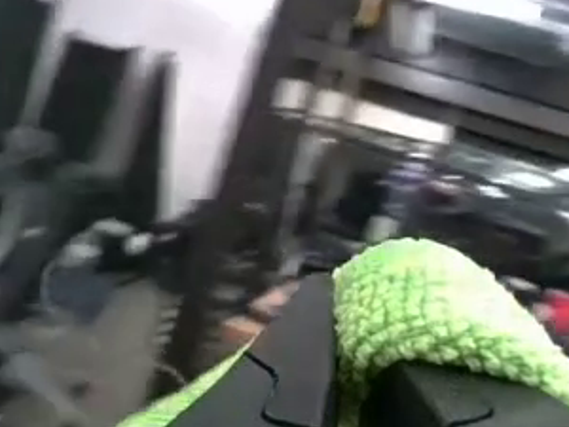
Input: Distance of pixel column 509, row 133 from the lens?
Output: 4.03 m
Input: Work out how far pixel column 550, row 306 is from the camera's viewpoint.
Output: 3.79 m
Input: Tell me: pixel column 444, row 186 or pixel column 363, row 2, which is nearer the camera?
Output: pixel column 363, row 2
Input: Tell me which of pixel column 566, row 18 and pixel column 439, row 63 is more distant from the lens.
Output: pixel column 439, row 63
